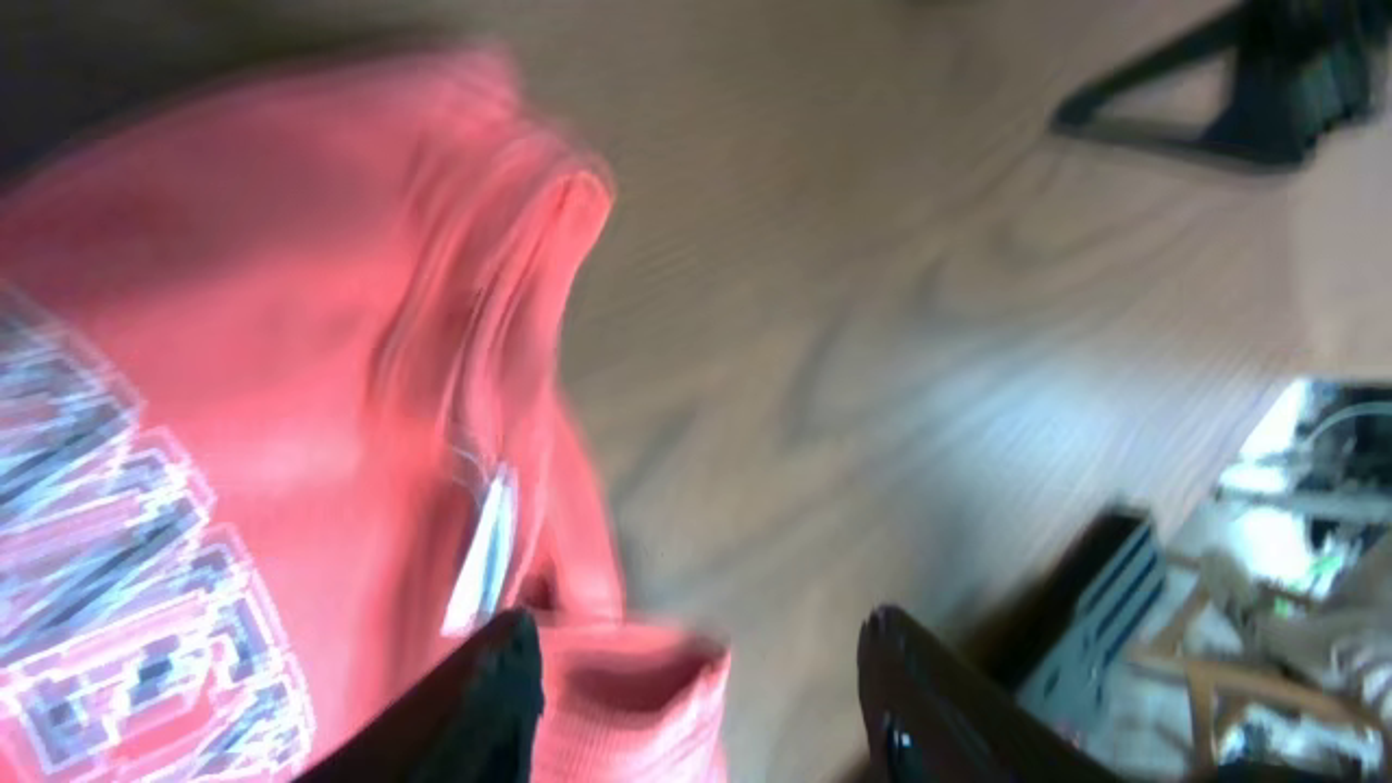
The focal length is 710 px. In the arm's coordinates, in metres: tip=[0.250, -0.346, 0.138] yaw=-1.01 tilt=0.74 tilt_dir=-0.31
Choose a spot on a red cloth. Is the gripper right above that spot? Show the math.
Red cloth: pixel (292, 259)
Going straight down, the gripper lands at: (423, 499)
Error right in the picture ≈ -0.037 m
Error up in the picture ≈ 0.068 m
Picture right, in the arm's axes = (cos(yaw), sin(yaw)) = (cos(-1.01), sin(-1.01)) = (0.532, -0.847)
Picture up, in the arm's axes = (-sin(yaw), cos(yaw)) = (0.847, 0.532)
Move = error right × picture right + error up × picture up = -0.037 × (0.532, -0.847) + 0.068 × (0.847, 0.532) = (0.038, 0.068) m
New position = tip + move = (0.250, -0.346) + (0.038, 0.068) = (0.288, -0.278) m
Length of the move = √(0.038² + 0.068²) = 0.078 m
Lined up (within 0.02 m)? 0.078 ≥ 0.02, so no
